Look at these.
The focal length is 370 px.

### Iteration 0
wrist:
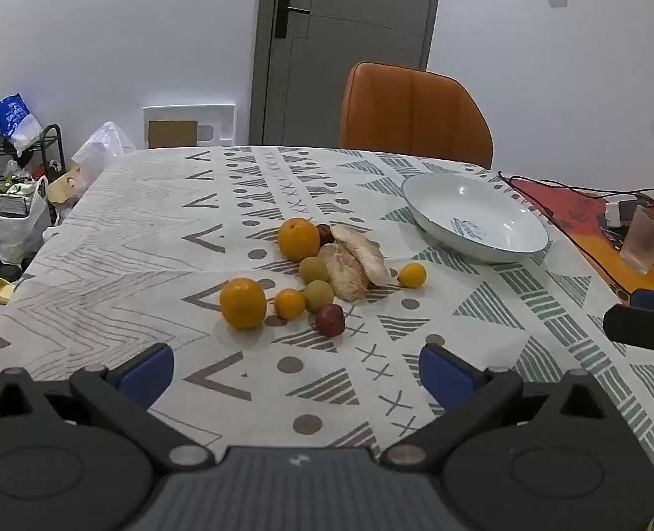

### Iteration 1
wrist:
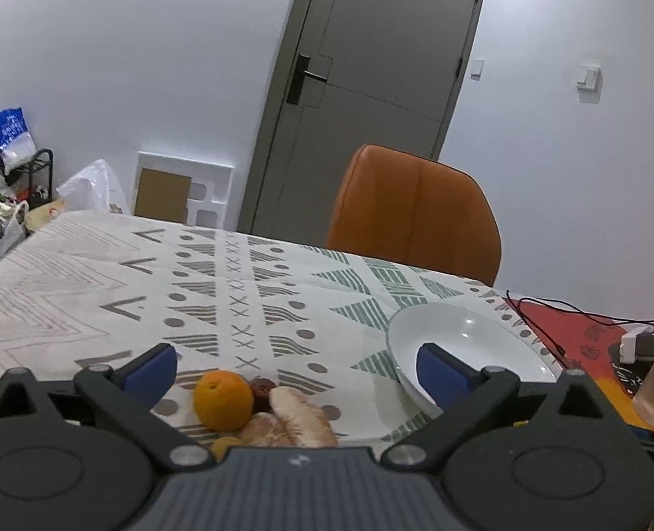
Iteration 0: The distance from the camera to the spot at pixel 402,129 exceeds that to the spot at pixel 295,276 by 56.9 cm.

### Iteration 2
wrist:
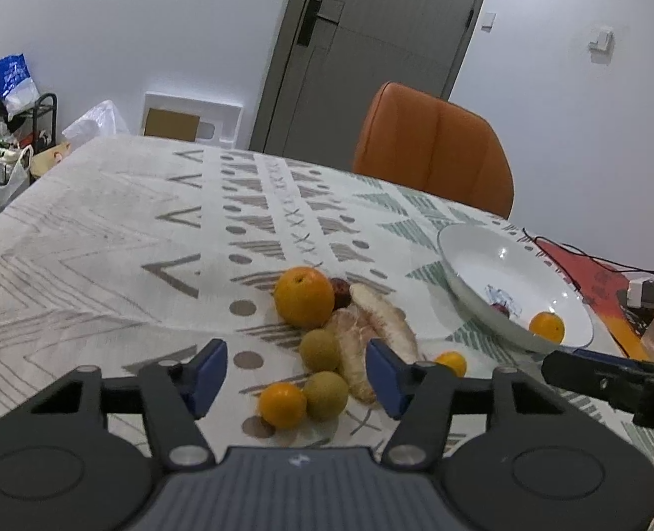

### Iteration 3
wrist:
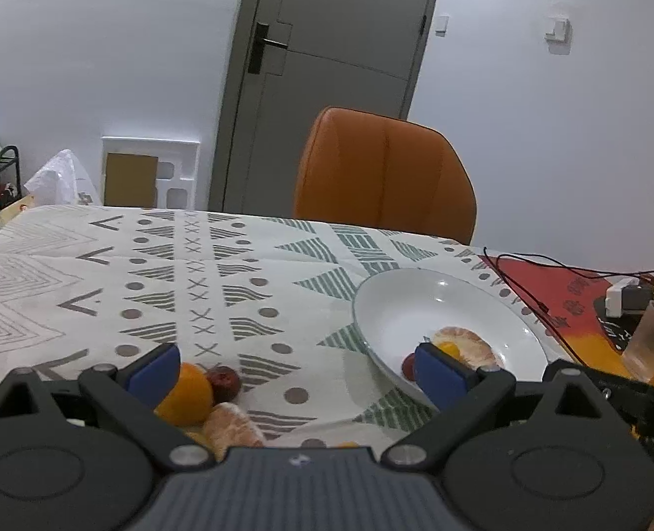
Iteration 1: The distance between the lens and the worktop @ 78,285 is 31.0 cm.

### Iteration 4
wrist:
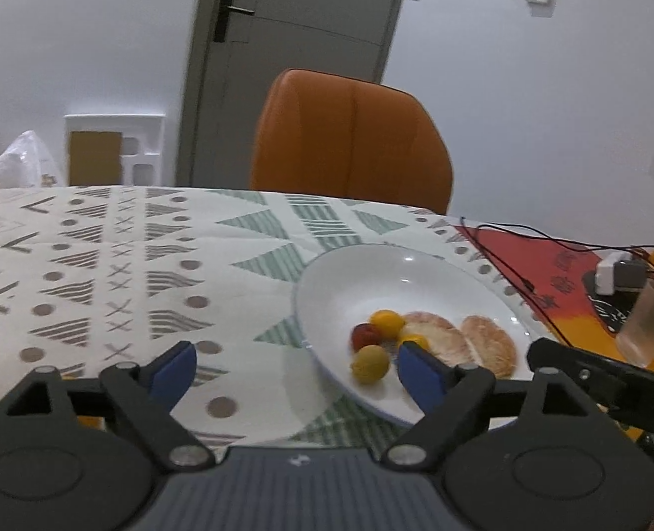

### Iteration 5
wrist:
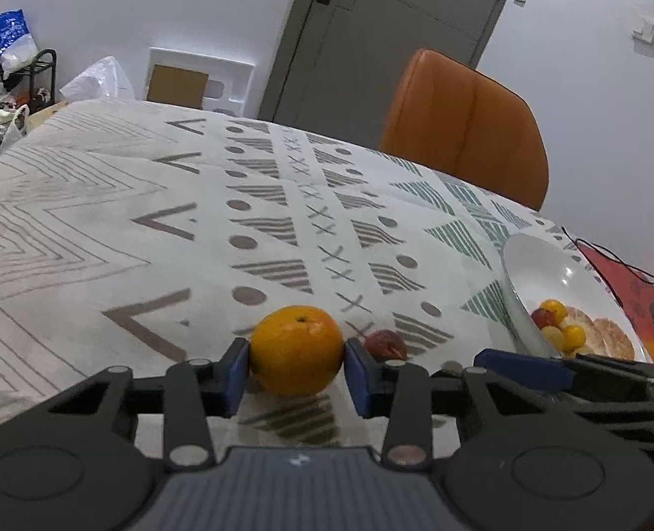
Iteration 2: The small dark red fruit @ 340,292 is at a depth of 27.4 cm.
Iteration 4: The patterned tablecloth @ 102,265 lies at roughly 28.1 cm from the camera.
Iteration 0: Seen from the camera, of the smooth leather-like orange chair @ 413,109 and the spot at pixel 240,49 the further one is the spot at pixel 240,49.
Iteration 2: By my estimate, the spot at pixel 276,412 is 17.9 cm from the camera.
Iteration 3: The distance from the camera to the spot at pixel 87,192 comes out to 132.5 cm.
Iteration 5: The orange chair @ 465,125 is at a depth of 71.5 cm.
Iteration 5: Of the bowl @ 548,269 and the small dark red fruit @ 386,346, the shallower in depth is the small dark red fruit.
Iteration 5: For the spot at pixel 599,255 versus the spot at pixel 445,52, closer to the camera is the spot at pixel 599,255.
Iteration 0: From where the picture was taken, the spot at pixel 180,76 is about 149.1 cm away.
